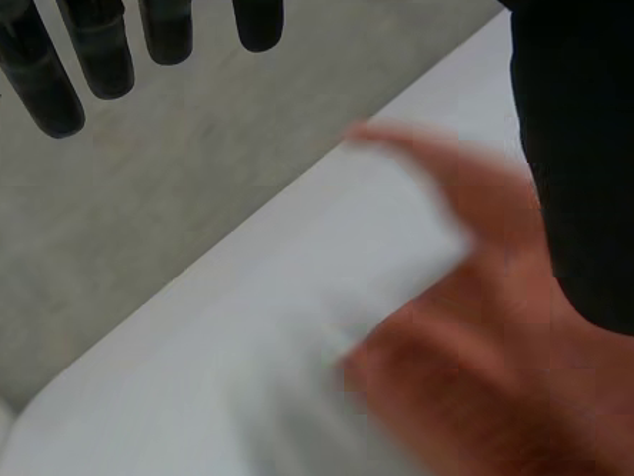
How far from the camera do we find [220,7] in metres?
0.57

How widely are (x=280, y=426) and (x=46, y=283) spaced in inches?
15.95

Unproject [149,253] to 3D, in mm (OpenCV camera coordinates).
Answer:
(-183, 17, 598)

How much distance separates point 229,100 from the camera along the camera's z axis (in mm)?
593

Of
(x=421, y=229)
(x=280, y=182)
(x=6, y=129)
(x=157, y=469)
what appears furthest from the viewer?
(x=280, y=182)

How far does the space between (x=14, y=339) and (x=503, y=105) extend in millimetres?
525

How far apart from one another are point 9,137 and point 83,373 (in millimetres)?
245

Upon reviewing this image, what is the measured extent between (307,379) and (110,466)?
15.3cm

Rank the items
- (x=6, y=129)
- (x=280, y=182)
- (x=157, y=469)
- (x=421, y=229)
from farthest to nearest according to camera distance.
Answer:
(x=280, y=182) → (x=6, y=129) → (x=421, y=229) → (x=157, y=469)

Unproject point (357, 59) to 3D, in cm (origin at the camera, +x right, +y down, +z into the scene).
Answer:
(4.4, -19.6, 62.7)

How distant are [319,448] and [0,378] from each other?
1.574 ft

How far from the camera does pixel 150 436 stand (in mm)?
342

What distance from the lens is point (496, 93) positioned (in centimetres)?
46.6

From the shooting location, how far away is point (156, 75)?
1.854 ft

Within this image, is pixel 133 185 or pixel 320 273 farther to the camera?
pixel 133 185

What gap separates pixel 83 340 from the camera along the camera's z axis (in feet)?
1.95

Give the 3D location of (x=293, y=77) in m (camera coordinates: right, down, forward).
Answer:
(-0.026, -0.172, 0.609)

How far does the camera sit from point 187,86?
0.58 metres

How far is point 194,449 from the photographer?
0.30 meters

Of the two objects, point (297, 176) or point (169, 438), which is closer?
point (169, 438)

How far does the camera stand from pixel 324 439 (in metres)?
0.24

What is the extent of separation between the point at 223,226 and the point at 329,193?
0.508ft

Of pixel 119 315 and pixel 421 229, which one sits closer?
pixel 421 229
